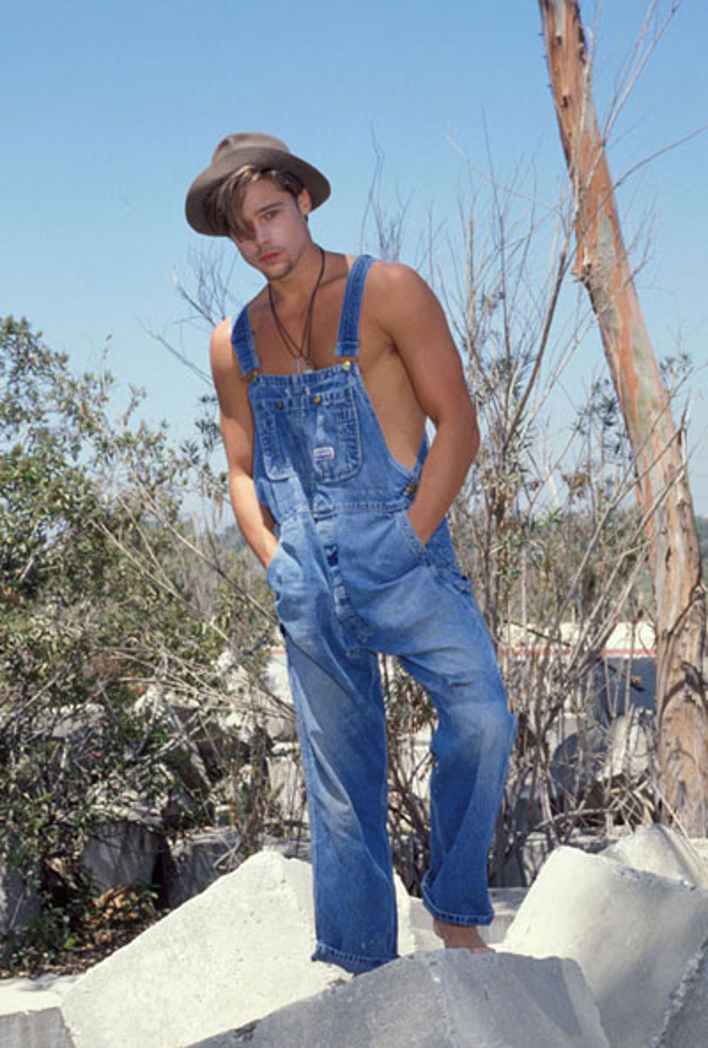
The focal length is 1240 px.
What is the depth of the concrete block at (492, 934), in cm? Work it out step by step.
Edge pixels: (409, 917), (521, 906)
True size ~ 36.4 cm
Apparent size = sqrt((521 - 409)**2 + (917 - 906)**2) = 113 px
Distance = focal length * true size / apparent size = 1240 * 36.4 / 113 = 399.4 cm
